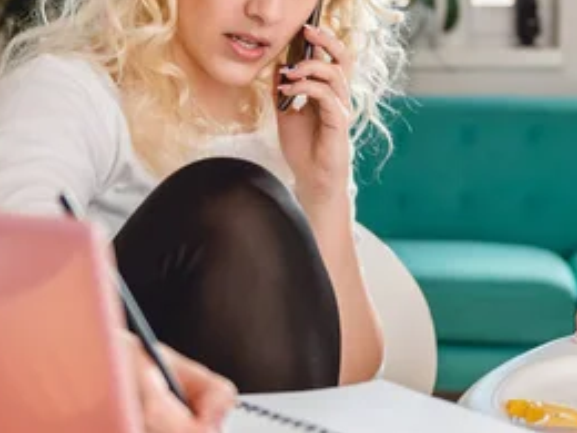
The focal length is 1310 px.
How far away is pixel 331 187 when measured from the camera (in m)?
1.56

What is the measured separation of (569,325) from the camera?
283cm

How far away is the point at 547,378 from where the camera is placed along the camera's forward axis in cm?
133

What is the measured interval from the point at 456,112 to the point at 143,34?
1.94 metres

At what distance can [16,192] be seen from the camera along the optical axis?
1.27 meters

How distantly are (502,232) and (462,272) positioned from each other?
1.66ft

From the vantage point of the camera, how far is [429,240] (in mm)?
3350

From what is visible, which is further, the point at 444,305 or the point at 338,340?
the point at 444,305

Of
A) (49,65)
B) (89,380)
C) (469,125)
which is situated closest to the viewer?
(89,380)

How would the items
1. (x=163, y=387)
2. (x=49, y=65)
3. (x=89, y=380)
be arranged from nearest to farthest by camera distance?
(x=89, y=380)
(x=163, y=387)
(x=49, y=65)

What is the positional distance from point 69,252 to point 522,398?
788 mm

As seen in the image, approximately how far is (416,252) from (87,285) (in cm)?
255

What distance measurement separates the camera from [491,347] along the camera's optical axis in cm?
291

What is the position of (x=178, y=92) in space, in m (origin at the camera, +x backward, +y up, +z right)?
(-1.58, 0.15, -0.13)

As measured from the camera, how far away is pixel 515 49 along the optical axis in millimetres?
3685

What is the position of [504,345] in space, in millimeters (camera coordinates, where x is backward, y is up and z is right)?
(-2904, -287, 482)

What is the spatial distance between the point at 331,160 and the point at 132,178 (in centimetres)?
24

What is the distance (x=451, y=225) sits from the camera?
3397 millimetres

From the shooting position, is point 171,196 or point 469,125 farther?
point 469,125

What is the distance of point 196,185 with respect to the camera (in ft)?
3.96

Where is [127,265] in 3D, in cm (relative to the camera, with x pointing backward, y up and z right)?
(-126, -5, -15)

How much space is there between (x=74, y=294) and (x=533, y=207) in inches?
111
